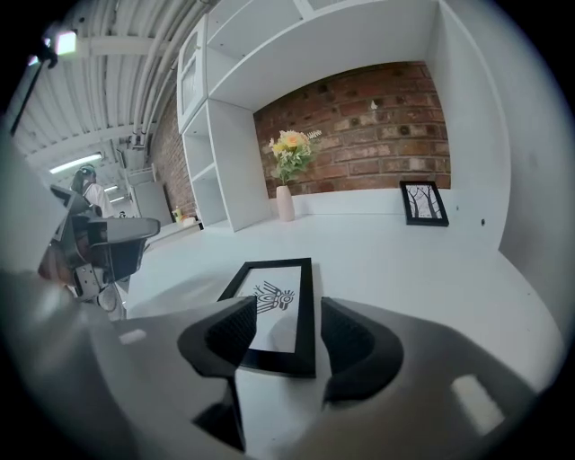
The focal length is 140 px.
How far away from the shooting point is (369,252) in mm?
212

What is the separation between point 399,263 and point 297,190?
0.525 m

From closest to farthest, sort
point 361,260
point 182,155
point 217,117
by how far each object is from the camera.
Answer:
point 361,260, point 217,117, point 182,155

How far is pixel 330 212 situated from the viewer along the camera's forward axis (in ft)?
1.587

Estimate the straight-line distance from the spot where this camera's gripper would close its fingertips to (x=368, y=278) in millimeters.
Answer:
128

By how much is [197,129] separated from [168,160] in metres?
1.699

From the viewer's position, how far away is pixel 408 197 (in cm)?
29.2

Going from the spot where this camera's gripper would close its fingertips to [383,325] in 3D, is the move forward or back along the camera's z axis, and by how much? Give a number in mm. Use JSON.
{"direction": "back", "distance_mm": 54}

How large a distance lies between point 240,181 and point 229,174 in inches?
2.00

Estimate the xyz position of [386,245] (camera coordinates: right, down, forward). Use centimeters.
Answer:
(18.8, 3.0, 21.9)

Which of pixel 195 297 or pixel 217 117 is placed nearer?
pixel 195 297

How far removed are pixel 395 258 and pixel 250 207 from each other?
493 millimetres

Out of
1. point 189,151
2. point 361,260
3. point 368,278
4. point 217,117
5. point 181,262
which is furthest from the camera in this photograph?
point 189,151

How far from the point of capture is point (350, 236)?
284mm

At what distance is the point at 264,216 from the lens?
0.599m

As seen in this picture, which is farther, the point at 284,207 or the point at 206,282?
the point at 284,207

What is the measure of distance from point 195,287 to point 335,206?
46.8 centimetres

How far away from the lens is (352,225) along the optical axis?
1.127ft

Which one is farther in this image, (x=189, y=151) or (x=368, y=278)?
(x=189, y=151)

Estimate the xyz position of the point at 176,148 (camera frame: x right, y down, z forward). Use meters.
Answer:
(-1.297, -0.959, 1.191)

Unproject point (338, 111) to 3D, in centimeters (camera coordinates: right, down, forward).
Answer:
(19.6, -44.9, 39.9)

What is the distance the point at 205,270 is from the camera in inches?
9.85

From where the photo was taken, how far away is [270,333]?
0.371ft

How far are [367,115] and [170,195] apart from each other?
2.674 m

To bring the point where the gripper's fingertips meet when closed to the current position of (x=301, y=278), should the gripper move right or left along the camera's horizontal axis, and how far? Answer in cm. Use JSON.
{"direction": "right", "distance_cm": 2.7}

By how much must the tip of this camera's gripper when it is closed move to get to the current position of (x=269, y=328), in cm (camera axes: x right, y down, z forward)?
(-1.1, 4.7, 1.3)

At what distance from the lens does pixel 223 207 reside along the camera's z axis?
2.305ft
